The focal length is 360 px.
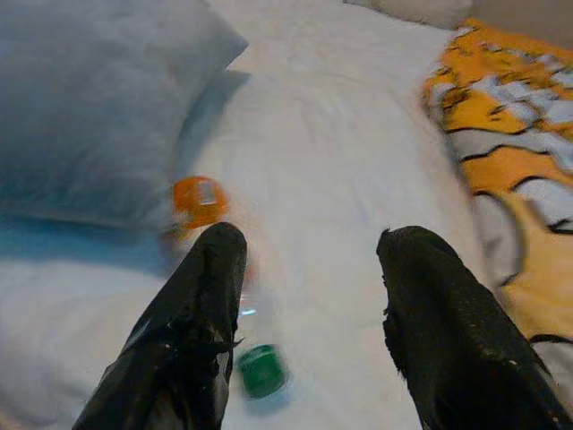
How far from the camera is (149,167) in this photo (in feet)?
0.892

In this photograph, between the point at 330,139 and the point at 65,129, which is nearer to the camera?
the point at 65,129

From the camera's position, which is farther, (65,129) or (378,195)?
(378,195)

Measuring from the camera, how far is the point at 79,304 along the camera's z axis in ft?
0.925

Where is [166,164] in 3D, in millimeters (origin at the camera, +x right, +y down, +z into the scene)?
(-94, -37, 293)

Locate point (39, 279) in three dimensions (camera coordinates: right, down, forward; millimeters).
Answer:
(-196, 55, 294)

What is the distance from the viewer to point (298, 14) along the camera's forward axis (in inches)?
35.83

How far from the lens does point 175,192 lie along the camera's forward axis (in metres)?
0.303

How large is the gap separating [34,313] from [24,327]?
10 mm

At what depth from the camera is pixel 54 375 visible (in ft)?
0.834

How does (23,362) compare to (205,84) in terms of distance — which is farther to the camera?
(205,84)

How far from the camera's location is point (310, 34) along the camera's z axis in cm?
81.8

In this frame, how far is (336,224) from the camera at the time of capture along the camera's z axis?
379 mm

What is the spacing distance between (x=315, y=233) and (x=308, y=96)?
0.302 meters

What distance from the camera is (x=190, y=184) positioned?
318 mm

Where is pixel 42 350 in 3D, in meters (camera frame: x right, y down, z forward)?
(-0.173, 0.099, 0.262)

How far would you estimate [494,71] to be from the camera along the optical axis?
0.774 meters

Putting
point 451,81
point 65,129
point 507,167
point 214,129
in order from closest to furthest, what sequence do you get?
point 65,129 < point 507,167 < point 214,129 < point 451,81

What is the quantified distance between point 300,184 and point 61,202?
0.239 metres

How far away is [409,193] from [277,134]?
18.4 cm

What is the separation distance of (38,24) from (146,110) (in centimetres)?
9.4

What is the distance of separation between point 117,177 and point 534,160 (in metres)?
0.421

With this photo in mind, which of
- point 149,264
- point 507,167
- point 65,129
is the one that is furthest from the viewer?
point 507,167
